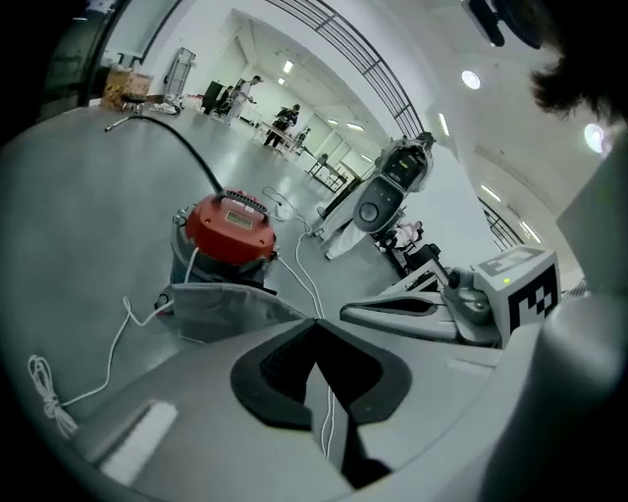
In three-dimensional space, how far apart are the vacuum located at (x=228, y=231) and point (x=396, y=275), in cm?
Looks like 357.6 cm.
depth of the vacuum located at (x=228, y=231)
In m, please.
Depth: 0.267 m.
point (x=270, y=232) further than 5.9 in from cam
yep
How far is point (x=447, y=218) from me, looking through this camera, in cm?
The depth is 294.3 cm.
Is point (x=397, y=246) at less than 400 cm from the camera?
yep
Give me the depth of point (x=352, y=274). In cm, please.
About 160.4 cm.
